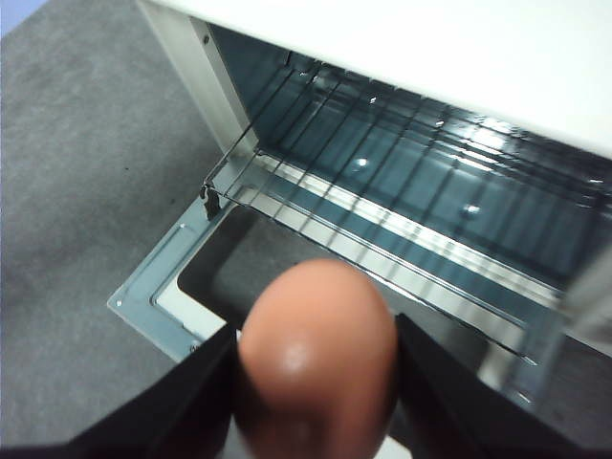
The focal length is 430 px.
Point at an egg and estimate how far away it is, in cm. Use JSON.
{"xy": [317, 344], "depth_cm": 9.2}
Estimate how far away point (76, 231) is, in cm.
43.7
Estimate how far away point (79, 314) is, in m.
0.392
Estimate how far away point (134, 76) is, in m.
0.537
